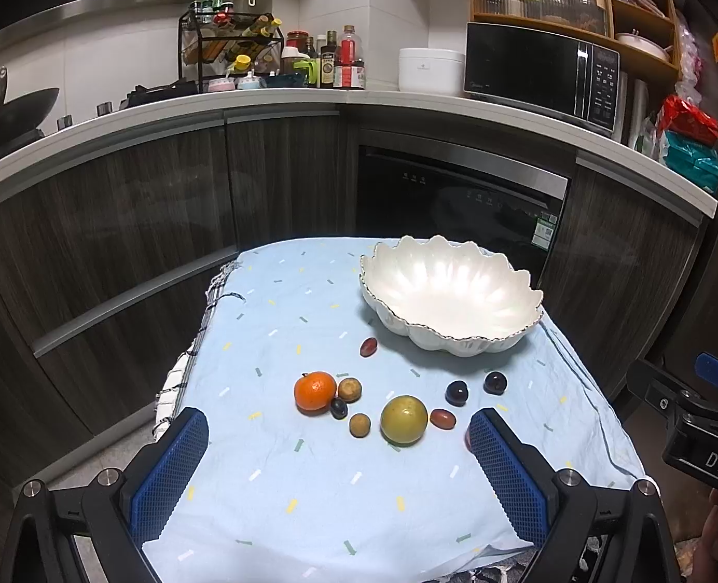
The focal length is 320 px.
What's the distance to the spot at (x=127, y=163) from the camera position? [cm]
46

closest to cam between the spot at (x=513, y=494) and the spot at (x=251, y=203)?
spot at (x=513, y=494)

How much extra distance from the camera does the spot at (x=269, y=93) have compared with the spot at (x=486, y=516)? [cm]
39

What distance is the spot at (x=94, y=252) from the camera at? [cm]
47

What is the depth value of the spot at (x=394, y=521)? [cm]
22

